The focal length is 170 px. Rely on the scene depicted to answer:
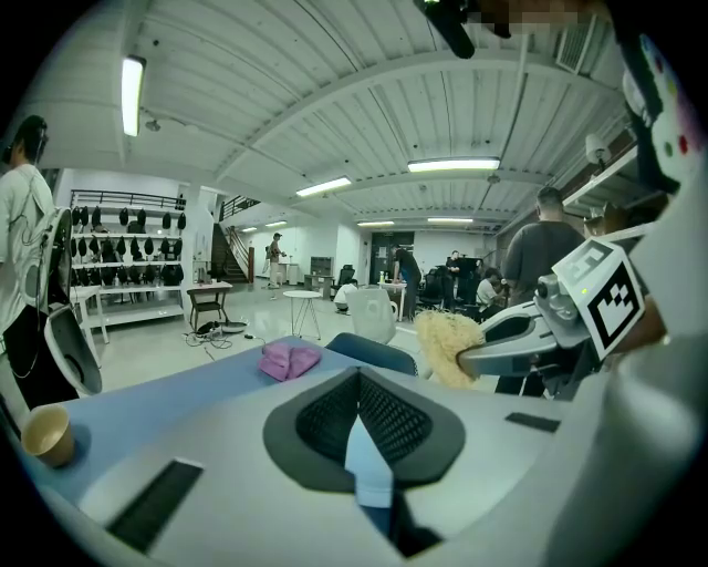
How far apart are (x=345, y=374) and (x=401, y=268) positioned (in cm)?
297.6

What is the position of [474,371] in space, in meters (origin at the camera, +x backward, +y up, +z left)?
(-0.138, -0.093, -0.126)

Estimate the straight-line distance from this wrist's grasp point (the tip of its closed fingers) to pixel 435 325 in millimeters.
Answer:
99

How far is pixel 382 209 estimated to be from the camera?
167.54 inches

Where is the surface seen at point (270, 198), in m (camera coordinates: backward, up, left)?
(-3.431, 1.959, 1.922)

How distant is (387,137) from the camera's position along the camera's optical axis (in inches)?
68.18

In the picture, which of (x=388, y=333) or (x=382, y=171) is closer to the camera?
(x=388, y=333)

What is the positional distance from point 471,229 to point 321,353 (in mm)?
5082

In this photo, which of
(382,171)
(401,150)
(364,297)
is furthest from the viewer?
(382,171)

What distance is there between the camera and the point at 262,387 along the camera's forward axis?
294mm

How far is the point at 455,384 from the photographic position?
14.6 centimetres

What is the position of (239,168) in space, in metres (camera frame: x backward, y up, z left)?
(-2.310, 2.048, 2.037)

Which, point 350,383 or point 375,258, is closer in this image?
point 350,383

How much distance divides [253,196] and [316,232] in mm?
1849

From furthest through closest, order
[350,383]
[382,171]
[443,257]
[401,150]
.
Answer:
1. [443,257]
2. [382,171]
3. [401,150]
4. [350,383]

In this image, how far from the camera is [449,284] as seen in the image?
209.9 cm

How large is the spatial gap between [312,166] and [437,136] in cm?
200.0

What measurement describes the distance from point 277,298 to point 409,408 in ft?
13.985

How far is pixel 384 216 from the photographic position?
4.310 m

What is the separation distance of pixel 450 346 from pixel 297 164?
324.5 centimetres

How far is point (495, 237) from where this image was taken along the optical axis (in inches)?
146.60

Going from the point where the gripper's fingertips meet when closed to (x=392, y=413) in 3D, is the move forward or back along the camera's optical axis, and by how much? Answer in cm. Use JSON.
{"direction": "back", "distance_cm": 4.2}

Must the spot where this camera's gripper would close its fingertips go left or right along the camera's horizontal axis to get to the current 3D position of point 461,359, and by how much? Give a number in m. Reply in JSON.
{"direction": "right", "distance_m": 0.107}

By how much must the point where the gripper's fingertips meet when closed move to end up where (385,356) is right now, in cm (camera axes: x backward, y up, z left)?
(-34.3, -16.1, -8.8)

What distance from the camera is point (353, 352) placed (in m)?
0.491

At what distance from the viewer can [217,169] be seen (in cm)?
224.0

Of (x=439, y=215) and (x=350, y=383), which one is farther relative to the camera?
(x=439, y=215)
